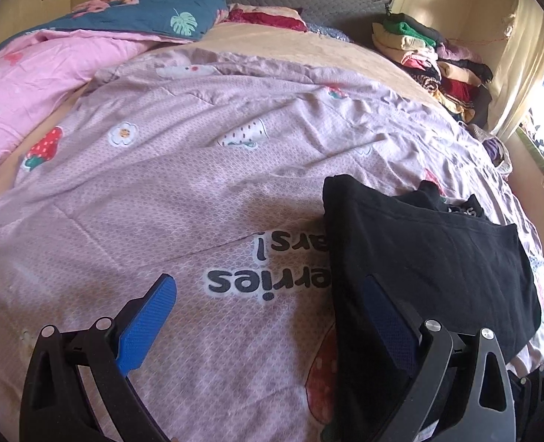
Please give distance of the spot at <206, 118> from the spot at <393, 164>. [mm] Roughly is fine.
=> 255 millimetres
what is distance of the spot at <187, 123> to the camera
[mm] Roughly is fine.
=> 240 millimetres
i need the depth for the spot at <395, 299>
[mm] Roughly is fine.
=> 86 millimetres
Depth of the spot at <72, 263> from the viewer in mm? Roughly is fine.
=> 125 millimetres
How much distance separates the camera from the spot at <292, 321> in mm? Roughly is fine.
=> 146 millimetres
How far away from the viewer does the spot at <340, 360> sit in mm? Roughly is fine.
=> 125 millimetres
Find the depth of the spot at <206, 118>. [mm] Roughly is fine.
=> 253 millimetres
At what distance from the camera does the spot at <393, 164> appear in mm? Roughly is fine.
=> 279 millimetres
